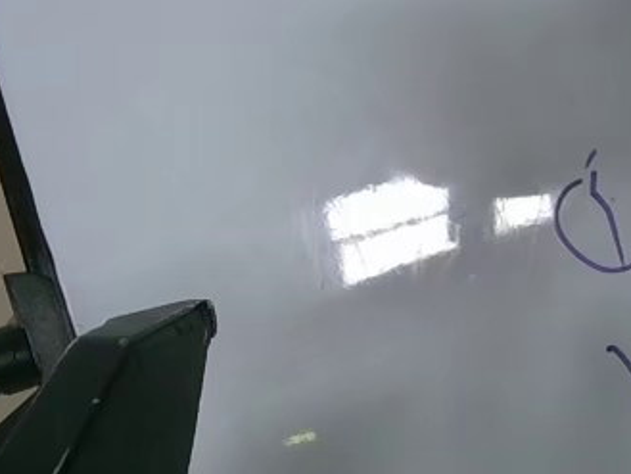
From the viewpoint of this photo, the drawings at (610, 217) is 190 millimetres away.
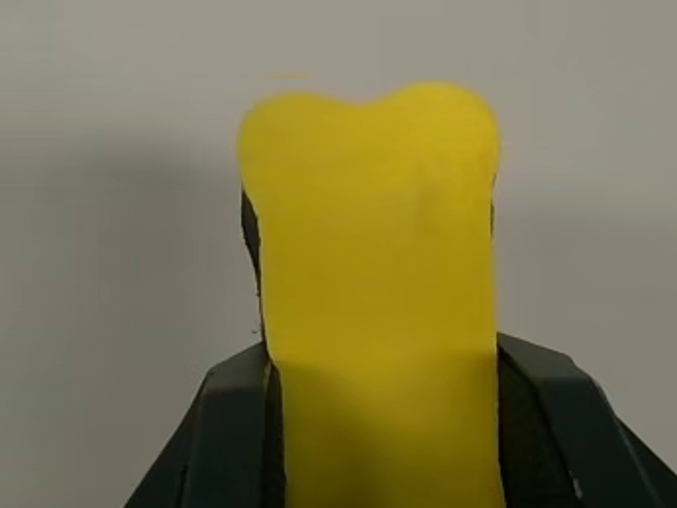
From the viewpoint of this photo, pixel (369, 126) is 97 millimetres away.
